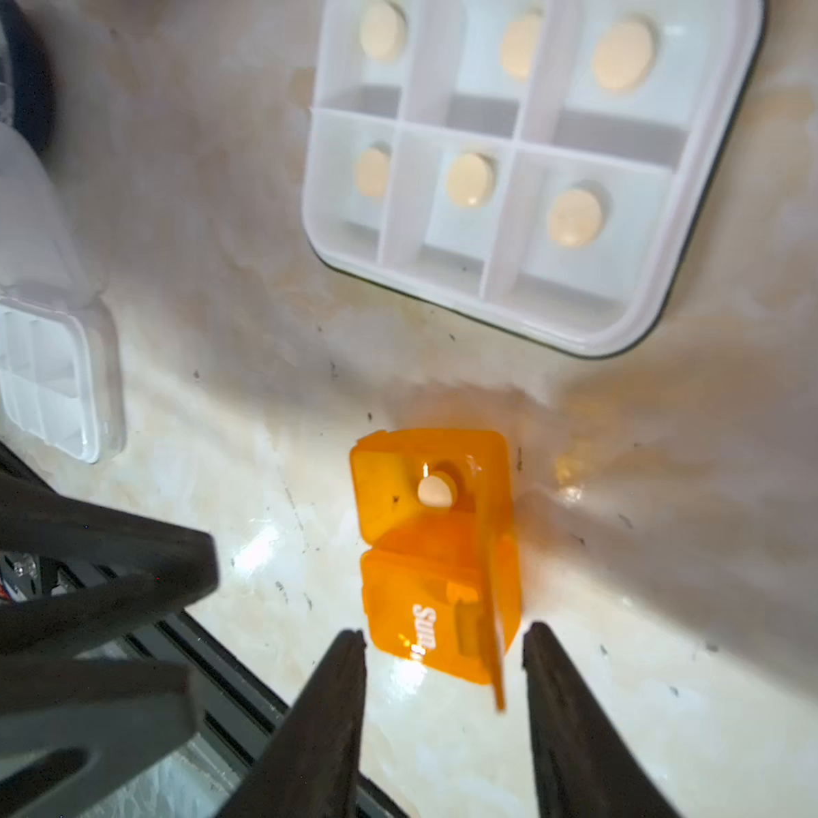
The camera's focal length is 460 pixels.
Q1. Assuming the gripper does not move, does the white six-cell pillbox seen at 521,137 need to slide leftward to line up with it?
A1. yes

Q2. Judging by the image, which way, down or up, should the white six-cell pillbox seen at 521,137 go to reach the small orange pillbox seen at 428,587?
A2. down

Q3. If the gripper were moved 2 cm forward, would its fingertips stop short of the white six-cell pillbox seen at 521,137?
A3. yes

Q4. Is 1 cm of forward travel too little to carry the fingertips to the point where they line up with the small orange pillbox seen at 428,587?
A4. yes

